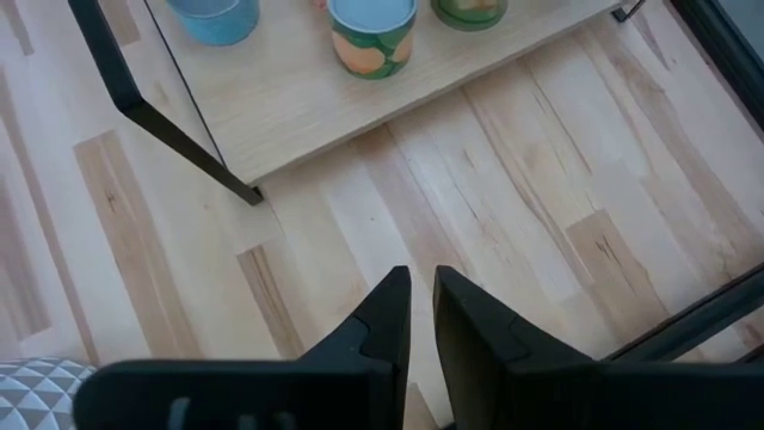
which direction should the robot hand go, and how much, to face the green can seen at <373, 23> straight on
Report lengths in inches.
Move 0.8 in to the left and 3.4 in up to align with the green can seen at <373, 23>.
How far does the camera sit from the green can seen at <373, 23>, in inches?
Roughly 10.2 in from the viewpoint.
distance from fingertips to the blue can seen at <219, 22>, in inches?
Distance is 11.0 in.
